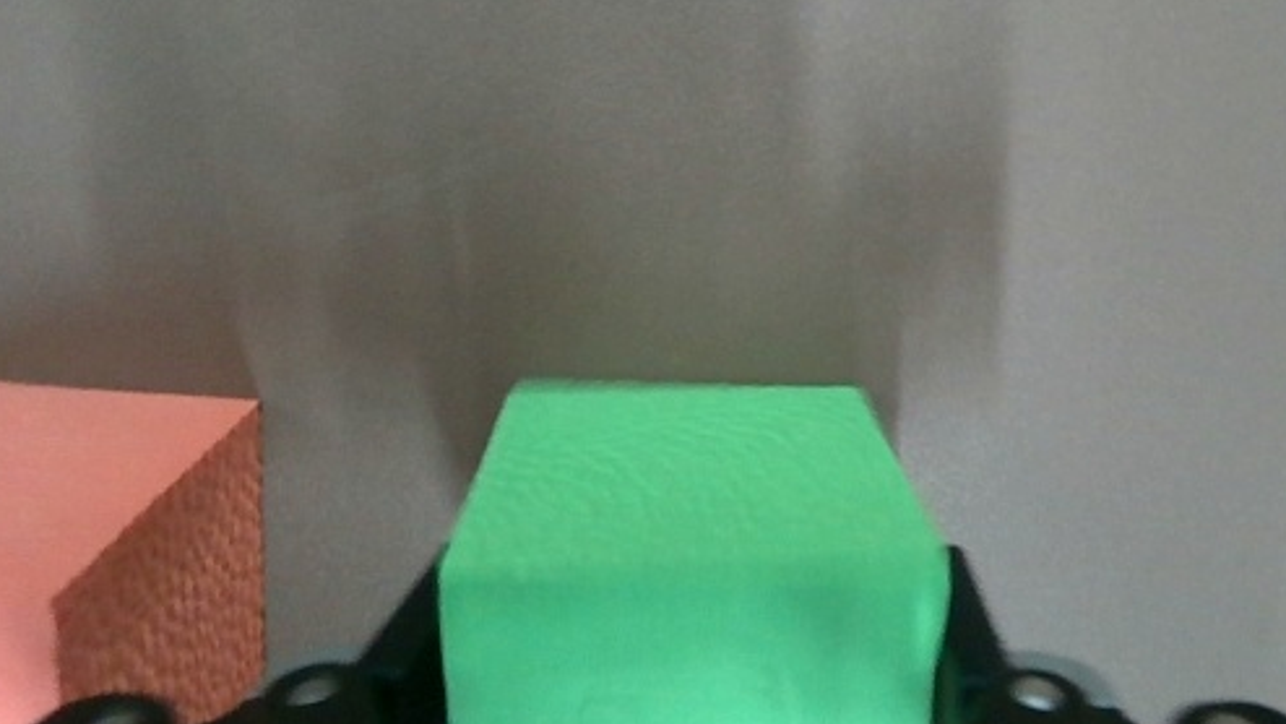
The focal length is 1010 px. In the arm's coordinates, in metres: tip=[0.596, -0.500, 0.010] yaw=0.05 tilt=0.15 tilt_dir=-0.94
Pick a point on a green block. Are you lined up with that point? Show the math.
Green block: at (696, 576)
Where the gripper would land: (702, 624)
Gap right in the picture: about 0.000 m
Gap up in the picture: about 0.033 m
Picture right, in the arm's axes = (cos(yaw), sin(yaw)) = (cos(0.05), sin(0.05)) = (0.999, 0.050)
Picture up, in the arm's axes = (-sin(yaw), cos(yaw)) = (-0.050, 0.999)
Move = gap right * picture right + gap up * picture up = 0.000 * (0.999, 0.050) + 0.033 * (-0.050, 0.999) = (-0.002, 0.033) m
Goal = tip + move = (0.596, -0.500) + (-0.002, 0.033) = (0.594, -0.467) m
Length of the move = sqrt((-0.002)^2 + 0.033^2) = 0.033 m
Lined up (within 0.02 m)? 0.033 >= 0.02, so no
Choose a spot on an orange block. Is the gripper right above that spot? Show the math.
Orange block: at (95, 543)
Where the gripper would land: (702, 624)
Gap right in the picture: about -0.075 m
Gap up in the picture: about 0.034 m
Picture right, in the arm's axes = (cos(yaw), sin(yaw)) = (cos(0.05), sin(0.05)) = (0.999, 0.050)
Picture up, in the arm's axes = (-sin(yaw), cos(yaw)) = (-0.050, 0.999)
Move = gap right * picture right + gap up * picture up = -0.075 * (0.999, 0.050) + 0.034 * (-0.050, 0.999) = (-0.077, 0.030) m
Goal = tip + move = (0.596, -0.500) + (-0.077, 0.030) = (0.519, -0.470) m
Length of the move = sqrt((-0.077)^2 + 0.030^2) = 0.083 m
Lined up (within 0.02 m)? 0.083 >= 0.02, so no
